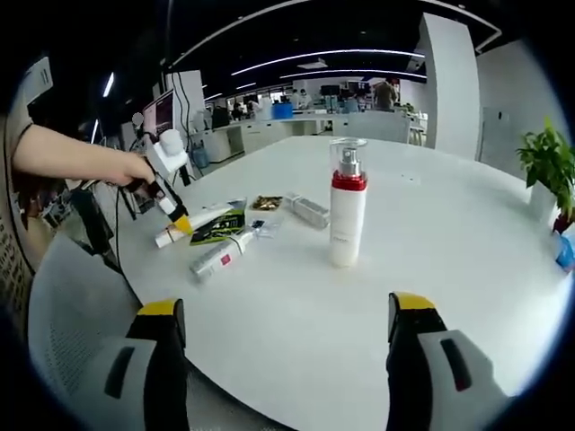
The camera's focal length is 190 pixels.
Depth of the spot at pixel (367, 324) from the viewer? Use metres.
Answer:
0.17 meters.
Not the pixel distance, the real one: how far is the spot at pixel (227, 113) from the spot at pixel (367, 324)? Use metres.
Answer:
3.86 meters.
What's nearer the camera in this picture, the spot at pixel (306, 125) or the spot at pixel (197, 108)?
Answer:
The spot at pixel (306, 125).
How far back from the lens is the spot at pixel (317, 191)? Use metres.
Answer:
0.45 meters.
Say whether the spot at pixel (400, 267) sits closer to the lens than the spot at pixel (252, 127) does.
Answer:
Yes.
